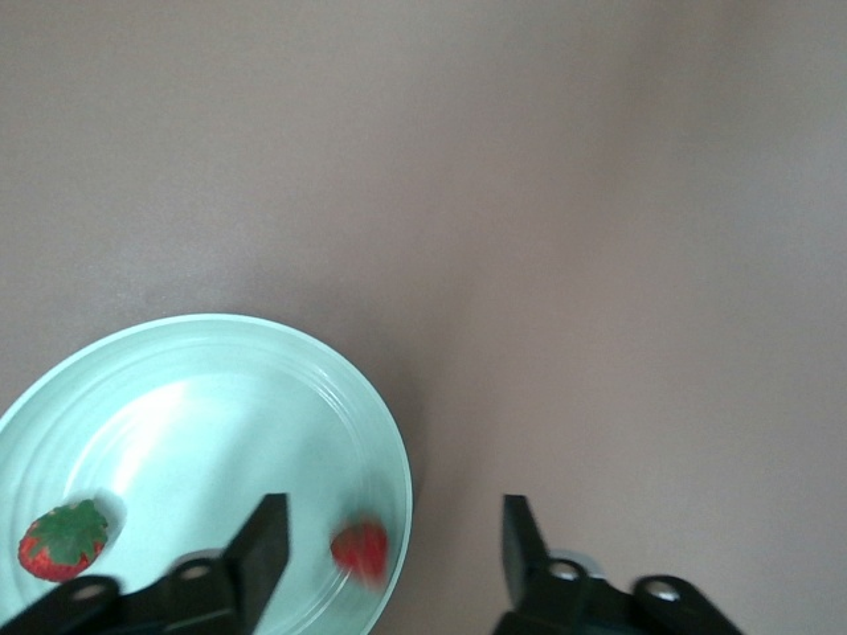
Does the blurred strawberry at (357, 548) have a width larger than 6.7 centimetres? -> No
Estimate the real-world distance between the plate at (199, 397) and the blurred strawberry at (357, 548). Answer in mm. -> Roughly 114 millimetres.
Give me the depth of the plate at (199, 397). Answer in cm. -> Approximately 26.1 centimetres.
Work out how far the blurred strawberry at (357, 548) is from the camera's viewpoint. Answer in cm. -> Depth: 27.0 centimetres.
